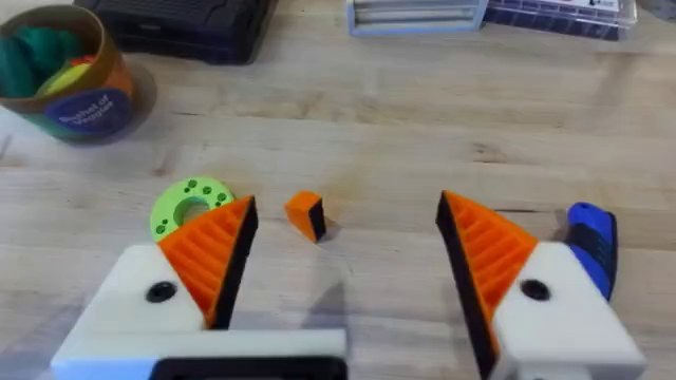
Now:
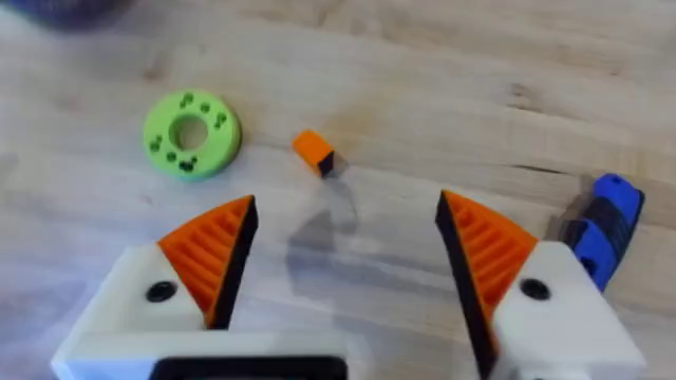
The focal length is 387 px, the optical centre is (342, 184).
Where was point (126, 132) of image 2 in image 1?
[134, 221]
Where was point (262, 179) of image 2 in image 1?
[260, 249]
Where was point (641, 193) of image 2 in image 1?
[611, 215]
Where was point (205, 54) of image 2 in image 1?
[207, 150]
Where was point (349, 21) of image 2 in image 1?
[327, 112]
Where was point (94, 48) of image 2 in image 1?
[111, 155]
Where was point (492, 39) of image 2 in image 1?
[449, 112]
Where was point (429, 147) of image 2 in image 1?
[411, 203]
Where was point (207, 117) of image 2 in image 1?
[209, 198]
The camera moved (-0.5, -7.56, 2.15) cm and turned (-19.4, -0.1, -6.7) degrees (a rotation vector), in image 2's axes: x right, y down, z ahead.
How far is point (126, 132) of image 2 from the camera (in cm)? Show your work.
Same point in image 1: (134, 221)
Lens distortion: small
With the camera's turn undone = (134, 221) rotated by (19.4, 0.1, 6.7) degrees = (132, 62)
Parallax in y = 62 - 132 = -70 px
Pixels from centre = 62 - 184 = -122 px
Depth = (focal length * move down - pixels from centre * move ahead) / parallax = (387 * (-7.56) - (-122) * 2.15) / (-70) = (-2925.72 - (-262.3)) / (-70) = -2663.42 / (-70) = 38.0 cm
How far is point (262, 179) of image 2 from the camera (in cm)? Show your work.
Same point in image 1: (260, 249)
Lens distortion: small
With the camera's turn undone = (260, 249) rotated by (19.4, 0.1, 6.7) degrees = (261, 107)
Parallax in y = 107 - 179 = -72 px
Pixels from centre = 107 - 184 = -77 px
Depth = (focal length * move down - pixels from centre * move ahead) / parallax = (387 * (-7.56) - (-77) * 2.15) / (-72) = (-2925.72 - (-165.55)) / (-72) = -2760.17 / (-72) = 38.3 cm
